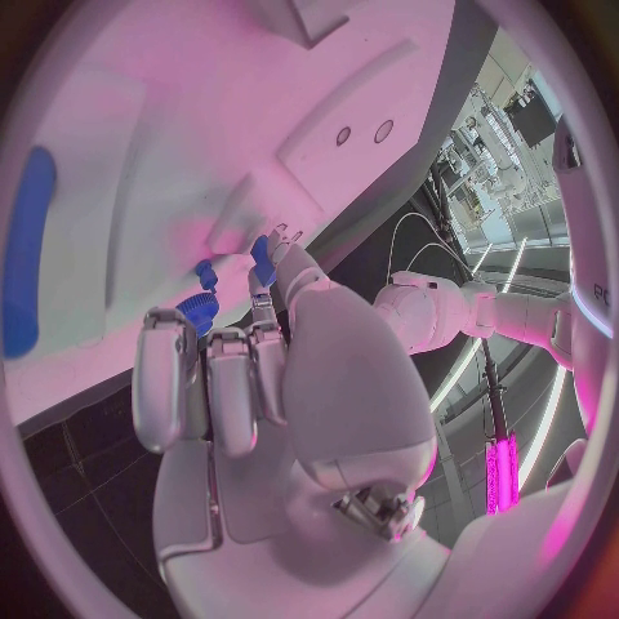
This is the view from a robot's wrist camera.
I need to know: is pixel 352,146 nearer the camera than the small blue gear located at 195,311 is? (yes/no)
Yes.
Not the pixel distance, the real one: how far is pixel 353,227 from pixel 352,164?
0.221 m.
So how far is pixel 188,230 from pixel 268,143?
0.061 m.
